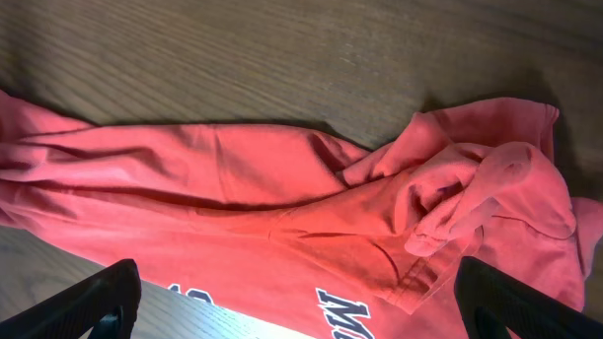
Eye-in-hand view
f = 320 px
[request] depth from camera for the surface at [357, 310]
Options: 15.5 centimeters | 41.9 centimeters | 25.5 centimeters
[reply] 25.5 centimeters
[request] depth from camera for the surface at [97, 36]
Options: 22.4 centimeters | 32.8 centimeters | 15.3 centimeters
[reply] 32.8 centimeters
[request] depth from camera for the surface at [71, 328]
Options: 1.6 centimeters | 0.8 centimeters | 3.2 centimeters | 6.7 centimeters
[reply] 6.7 centimeters
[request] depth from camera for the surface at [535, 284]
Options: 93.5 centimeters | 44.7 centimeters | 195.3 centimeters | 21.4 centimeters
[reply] 21.4 centimeters
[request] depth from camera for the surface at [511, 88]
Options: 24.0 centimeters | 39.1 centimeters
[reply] 24.0 centimeters
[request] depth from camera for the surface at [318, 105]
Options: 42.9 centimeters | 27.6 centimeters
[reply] 27.6 centimeters
